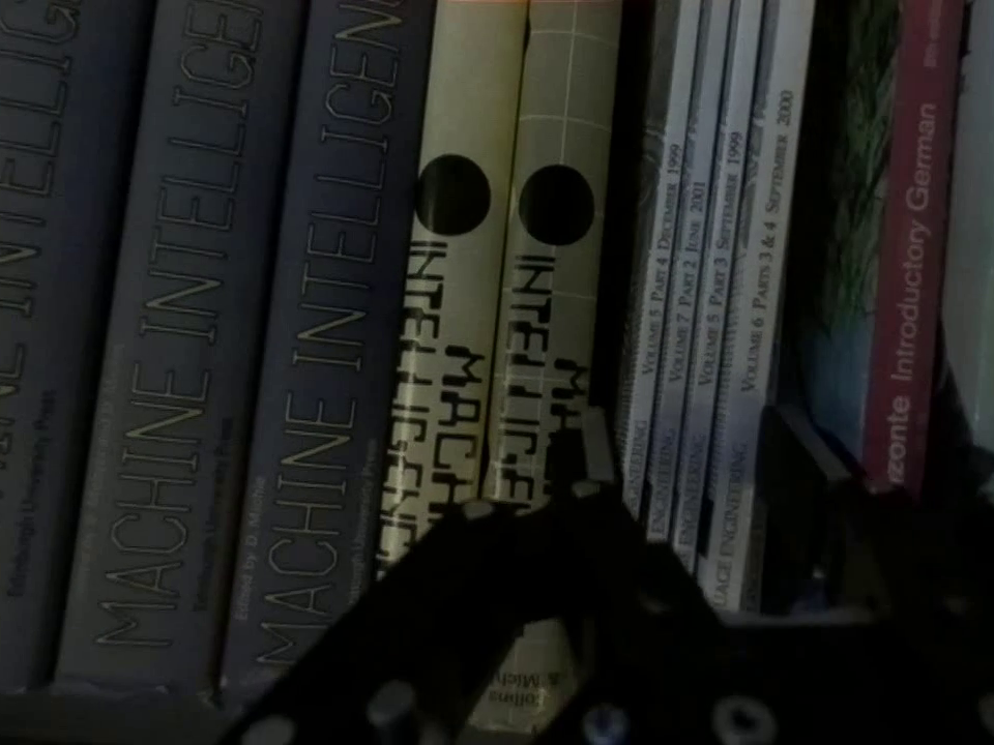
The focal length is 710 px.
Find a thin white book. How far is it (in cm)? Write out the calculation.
Pixel: (732, 557)
Opposite edges: (729, 301), (781, 306)
Span in the image = √((781 - 729)² + (306 - 301)²) = 52 px
Actual span ≈ 1.2 cm
Depth = focal length · actual span / span in the image = 710 · 1.2 / 52 = 16.4 cm
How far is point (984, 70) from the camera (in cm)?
16.7
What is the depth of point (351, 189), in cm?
20.3
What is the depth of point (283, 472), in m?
0.201
